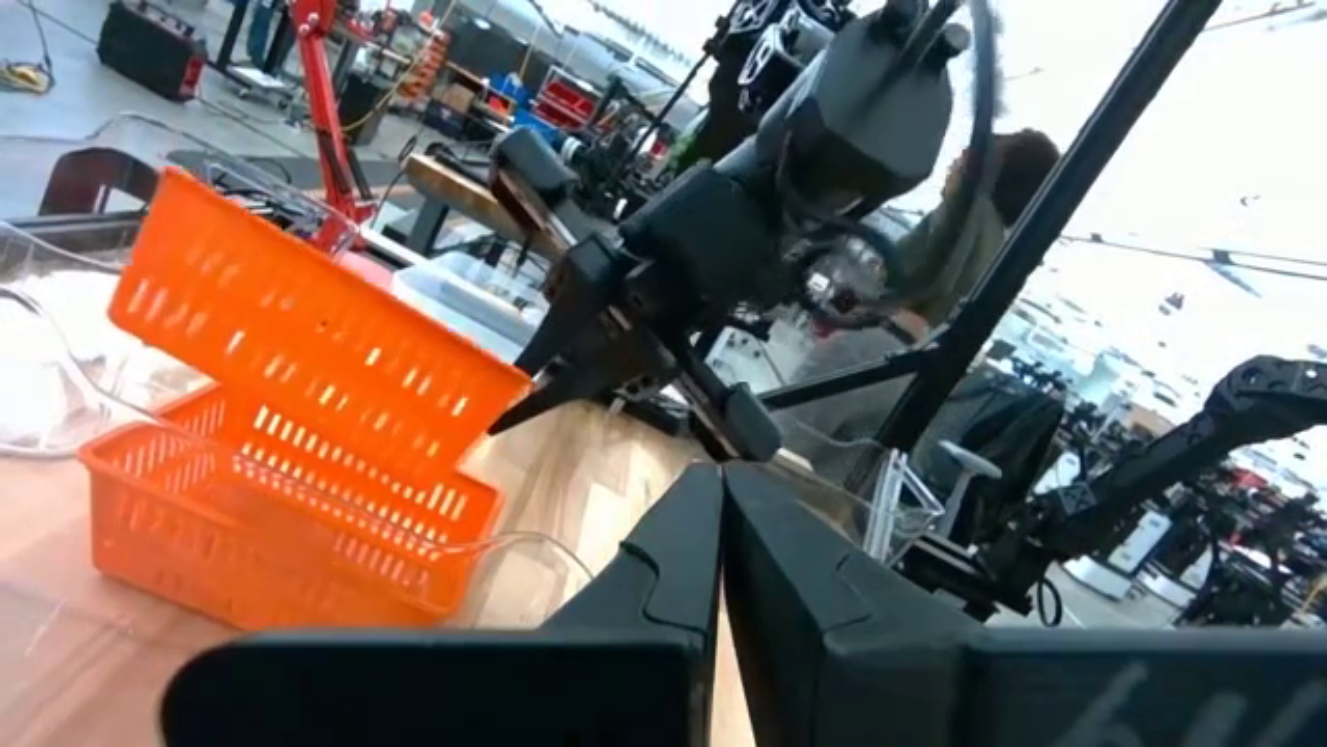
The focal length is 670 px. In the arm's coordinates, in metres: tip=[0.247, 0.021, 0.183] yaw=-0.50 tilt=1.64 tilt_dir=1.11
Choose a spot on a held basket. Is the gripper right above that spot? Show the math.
Held basket: at (314, 312)
Spot straight below the gripper: below the image
Gap right in the image ≈ -0.132 m
Gap up in the image ≈ 0.157 m
Image right, in the arm's axes = (cos(yaw), sin(yaw)) = (cos(-0.50), sin(-0.50)) = (0.878, -0.479)
Image up, in the arm's axes = (-sin(yaw), cos(yaw)) = (0.479, 0.878)
Move = gap right * image right + gap up * image up = -0.132 * (0.878, -0.479) + 0.157 * (0.479, 0.878) = (-0.041, 0.201) m
Goal = tip + move = (0.247, 0.021) + (-0.041, 0.201) = (0.206, 0.222) m
Distance to move = sqrt((-0.041)^2 + 0.201^2) = 0.205 m
Lined up (within 0.02 m)? 0.205 >= 0.02, so no
